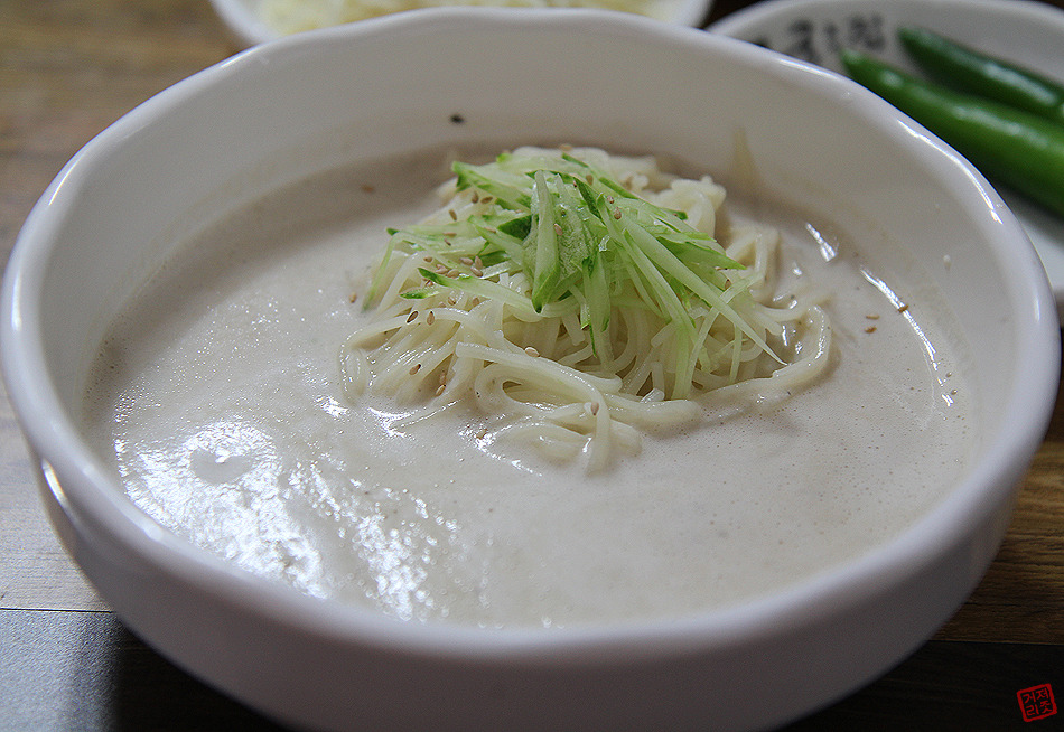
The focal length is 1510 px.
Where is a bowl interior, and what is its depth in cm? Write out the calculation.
Pixel: (529, 104)
Endpoints: (74, 159), (976, 175)
Size in pixels = sqrt((976 - 74)^2 + (175 - 159)^2) = 902 px
Actual size: about 19.1 cm
Depth = focal length * actual size / size in pixels = 1510 * 19.1 / 902 = 32.0 cm
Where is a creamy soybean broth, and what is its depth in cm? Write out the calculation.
Pixel: (476, 504)
Endpoints: (86, 396), (946, 490)
Size in pixels = sqrt((946 - 86)^2 + (490 - 396)^2) = 865 px
Actual size: about 15.4 cm
Depth = focal length * actual size / size in pixels = 1510 * 15.4 / 865 = 26.9 cm
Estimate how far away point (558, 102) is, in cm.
34.3
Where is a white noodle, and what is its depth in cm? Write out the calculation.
Pixel: (562, 354)
Endpoints: (341, 357), (828, 324)
Size in pixels = sqrt((828 - 341)^2 + (357 - 324)^2) = 488 px
Actual size: about 9.2 cm
Depth = focal length * actual size / size in pixels = 1510 * 9.2 / 488 = 28.5 cm
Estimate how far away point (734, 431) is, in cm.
27.6
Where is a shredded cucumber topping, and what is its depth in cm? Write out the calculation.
Pixel: (580, 257)
Endpoints: (395, 231), (782, 362)
Size in pixels = sqrt((782 - 395)^2 + (362 - 231)^2) = 409 px
Actual size: about 7.7 cm
Depth = focal length * actual size / size in pixels = 1510 * 7.7 / 409 = 28.4 cm
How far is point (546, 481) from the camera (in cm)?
26.4
